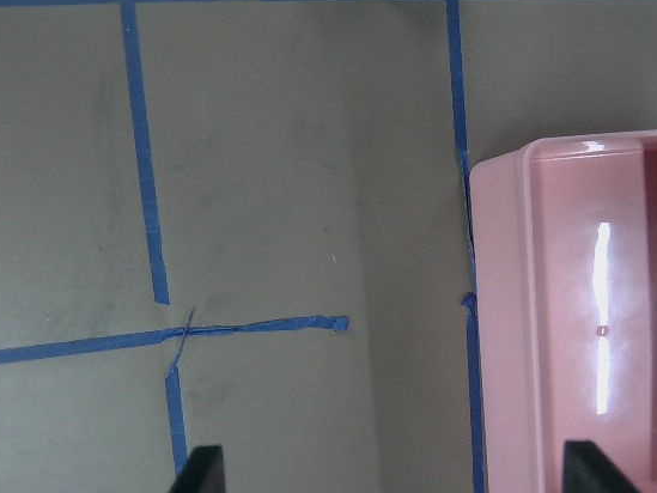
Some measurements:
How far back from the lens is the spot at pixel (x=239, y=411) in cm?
Approximately 42.0 cm
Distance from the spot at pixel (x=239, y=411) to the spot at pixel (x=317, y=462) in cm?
Approximately 7.5 cm
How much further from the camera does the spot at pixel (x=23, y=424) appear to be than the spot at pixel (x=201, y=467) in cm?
Approximately 26.1 cm
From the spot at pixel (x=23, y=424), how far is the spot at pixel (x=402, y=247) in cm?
Approximately 30.1 cm
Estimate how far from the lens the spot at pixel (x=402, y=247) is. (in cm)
Approximately 43.2 cm
